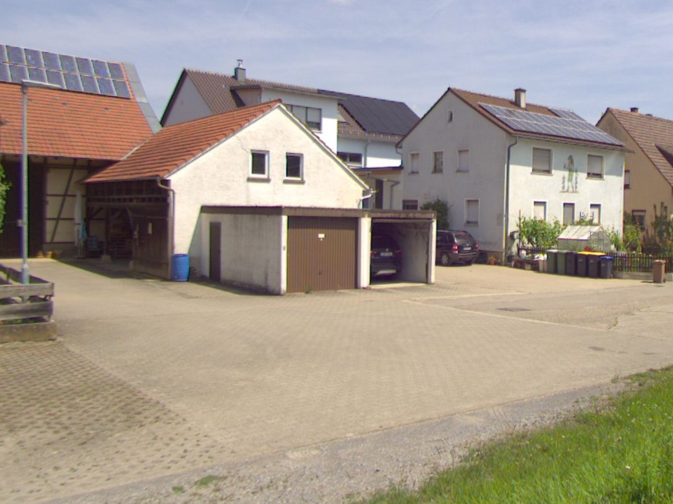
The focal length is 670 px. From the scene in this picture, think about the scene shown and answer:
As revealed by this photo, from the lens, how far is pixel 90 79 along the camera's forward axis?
38.3m

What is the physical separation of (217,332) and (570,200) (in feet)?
92.3

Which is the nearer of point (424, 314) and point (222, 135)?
point (424, 314)

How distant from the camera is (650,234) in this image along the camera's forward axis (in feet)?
143

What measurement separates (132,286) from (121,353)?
12.4 m

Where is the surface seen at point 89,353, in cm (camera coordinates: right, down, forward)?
(-363, 146, 1083)

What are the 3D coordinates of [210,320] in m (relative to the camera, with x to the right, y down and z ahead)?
(-2.60, 1.38, 14.96)

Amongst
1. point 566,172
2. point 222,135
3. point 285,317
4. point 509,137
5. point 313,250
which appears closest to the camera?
point 285,317

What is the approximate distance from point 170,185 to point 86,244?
1135 cm

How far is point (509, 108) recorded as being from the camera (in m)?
36.5

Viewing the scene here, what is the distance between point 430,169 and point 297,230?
19.4 meters

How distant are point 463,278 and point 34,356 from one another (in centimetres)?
1826

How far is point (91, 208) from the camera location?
35.0 meters

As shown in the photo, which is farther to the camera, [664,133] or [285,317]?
[664,133]

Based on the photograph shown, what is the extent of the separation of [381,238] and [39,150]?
55.9 feet

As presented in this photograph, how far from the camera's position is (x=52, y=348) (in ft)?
37.3

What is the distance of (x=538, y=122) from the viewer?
3552 centimetres

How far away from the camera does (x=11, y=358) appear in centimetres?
1052

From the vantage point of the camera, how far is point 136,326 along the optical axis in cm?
1395

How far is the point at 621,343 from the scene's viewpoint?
11.4 meters

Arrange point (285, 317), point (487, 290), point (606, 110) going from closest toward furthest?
point (285, 317) → point (487, 290) → point (606, 110)

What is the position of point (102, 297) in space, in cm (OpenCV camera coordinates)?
(-626, 118, 1959)
